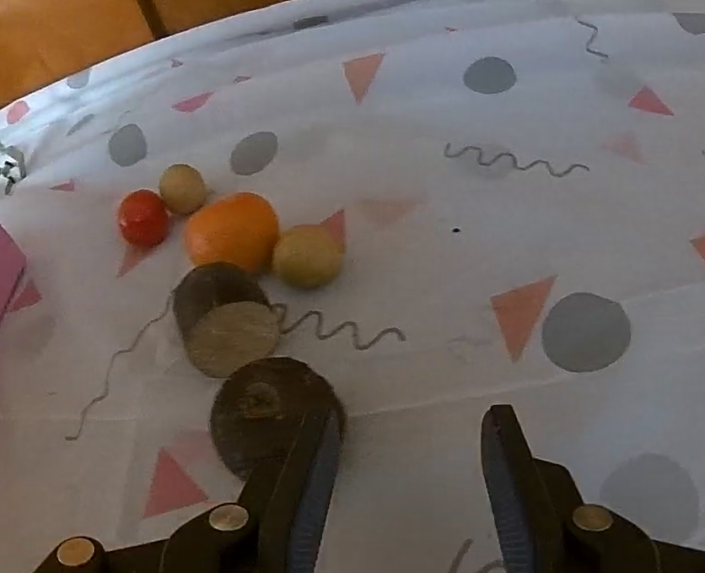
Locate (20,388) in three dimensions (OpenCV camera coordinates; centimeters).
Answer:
(-16.2, 4.9, 21.0)

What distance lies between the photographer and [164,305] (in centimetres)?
22.2

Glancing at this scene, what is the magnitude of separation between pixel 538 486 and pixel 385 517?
6.8 centimetres

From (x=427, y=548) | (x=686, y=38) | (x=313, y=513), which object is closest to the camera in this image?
(x=313, y=513)

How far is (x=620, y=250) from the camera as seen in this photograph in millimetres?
178

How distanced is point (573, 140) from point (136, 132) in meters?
0.262

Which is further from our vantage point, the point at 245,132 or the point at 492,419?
the point at 245,132

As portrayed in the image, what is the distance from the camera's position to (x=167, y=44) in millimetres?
395

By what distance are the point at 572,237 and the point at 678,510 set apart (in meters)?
0.112

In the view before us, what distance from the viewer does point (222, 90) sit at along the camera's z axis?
0.957ft

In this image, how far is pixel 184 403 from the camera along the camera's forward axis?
184mm

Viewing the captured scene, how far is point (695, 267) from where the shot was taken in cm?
16.3

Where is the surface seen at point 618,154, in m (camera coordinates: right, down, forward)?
(0.122, -0.062, 0.211)

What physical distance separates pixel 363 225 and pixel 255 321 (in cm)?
7.1

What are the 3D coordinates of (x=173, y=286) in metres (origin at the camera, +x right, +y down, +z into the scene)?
(-0.083, 0.000, 0.230)

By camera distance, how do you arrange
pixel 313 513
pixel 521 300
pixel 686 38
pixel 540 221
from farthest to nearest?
1. pixel 686 38
2. pixel 540 221
3. pixel 521 300
4. pixel 313 513

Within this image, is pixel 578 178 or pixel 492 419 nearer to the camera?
pixel 492 419

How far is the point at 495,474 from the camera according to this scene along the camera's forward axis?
0.320 feet

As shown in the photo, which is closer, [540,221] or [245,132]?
[540,221]

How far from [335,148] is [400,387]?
14.6cm

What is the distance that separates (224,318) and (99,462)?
0.079 metres

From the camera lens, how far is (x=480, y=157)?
0.765 feet

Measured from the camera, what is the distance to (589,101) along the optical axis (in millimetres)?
239
